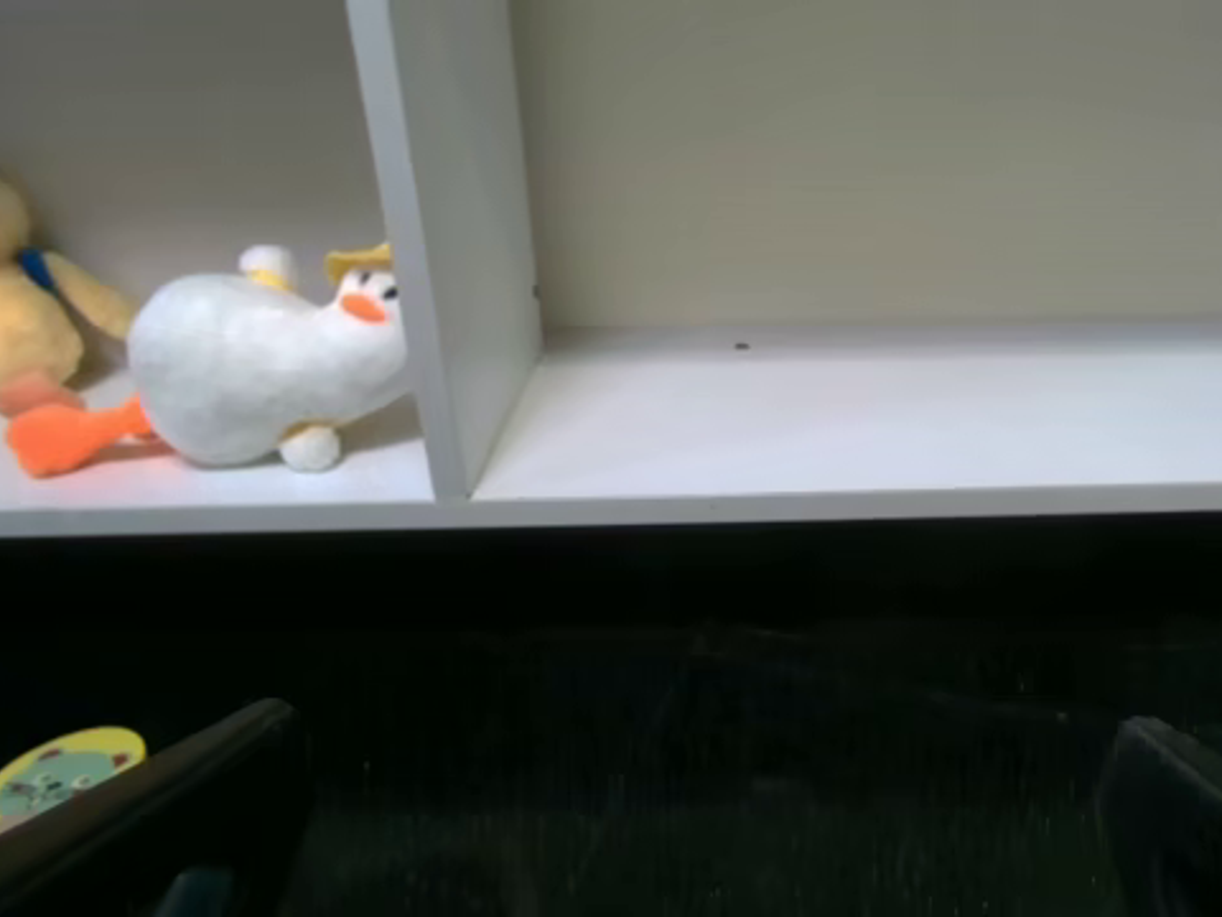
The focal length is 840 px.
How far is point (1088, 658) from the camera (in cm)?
34.7
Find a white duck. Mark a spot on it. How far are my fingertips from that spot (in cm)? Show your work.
Where the fingertips would meet: pixel (708, 722), depth ≈ 9.9 cm
White duck: pixel (266, 368), depth ≈ 31.9 cm
Ahead = object depth - fingertip depth = 31.9 - 9.9 = 22.0 cm
Right of the fingertips ≈ -16.9 cm
Down from the fingertips ≈ -6.8 cm
Total distance = sqrt(ahead^2 + right^2 + down^2) = sqrt(22.0^2 + (-16.9)^2 + (-6.8)^2) = 28.6 cm
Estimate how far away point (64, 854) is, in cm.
6.4
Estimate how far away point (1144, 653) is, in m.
0.35
